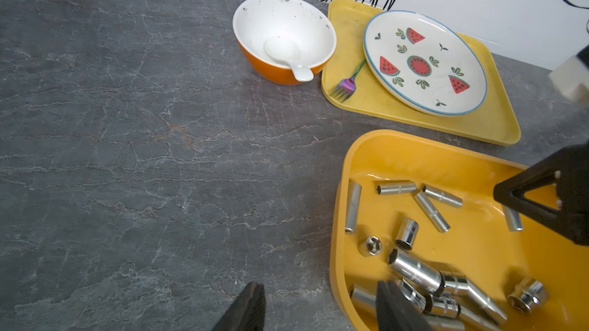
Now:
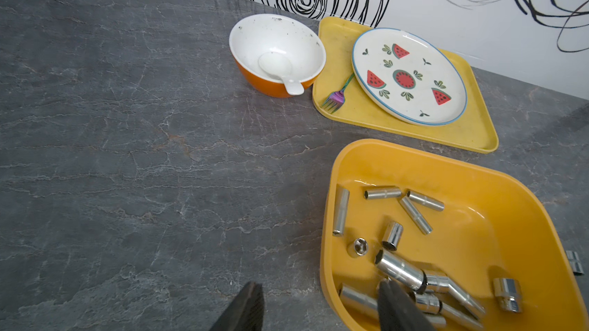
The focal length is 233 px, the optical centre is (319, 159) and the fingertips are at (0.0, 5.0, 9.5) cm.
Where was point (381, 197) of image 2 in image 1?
[395, 192]
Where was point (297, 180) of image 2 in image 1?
[305, 173]
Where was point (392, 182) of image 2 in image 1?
[407, 176]
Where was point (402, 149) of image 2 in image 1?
[417, 140]
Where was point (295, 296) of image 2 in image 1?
[303, 296]
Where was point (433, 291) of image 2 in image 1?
[451, 294]
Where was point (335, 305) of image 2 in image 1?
[345, 307]
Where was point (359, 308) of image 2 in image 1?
[371, 310]
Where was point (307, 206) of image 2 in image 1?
[316, 201]
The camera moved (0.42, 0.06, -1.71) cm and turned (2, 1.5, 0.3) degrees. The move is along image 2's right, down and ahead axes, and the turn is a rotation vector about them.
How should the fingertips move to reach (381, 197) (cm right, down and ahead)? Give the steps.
In image 1: (395, 192)
Lens distortion: small
Corrected for the turn = (395, 192) rotated by (-2, -1.5, -0.3) degrees = (389, 200)
Parallax in x = 389 - 381 = 8 px, too small to triangulate
Estimated depth ≈ 27.5 cm
Right of the camera ≈ 7.3 cm
Down from the camera ≈ 4.2 cm
Offset = (right, down, depth) - fingertips = (7.3, 4.2, 27.5) - (0.0, 5.0, 9.5) = (7.3, -0.8, 18.0) cm
Between the fingers? no
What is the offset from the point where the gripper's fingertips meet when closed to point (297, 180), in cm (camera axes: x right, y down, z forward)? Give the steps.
In image 1: (305, 173)
Lens distortion: small
Corrected for the turn = (305, 173) rotated by (-2, -1.5, -0.3) degrees = (299, 181)
Parallax in x = 299 - 297 = 2 px, too small to triangulate
Estimated depth ≈ 27.1 cm
Right of the camera ≈ -2.6 cm
Down from the camera ≈ 2.2 cm
Offset = (right, down, depth) - fingertips = (-2.6, 2.2, 27.1) - (0.0, 5.0, 9.5) = (-2.6, -2.8, 17.6) cm
Between the fingers? no
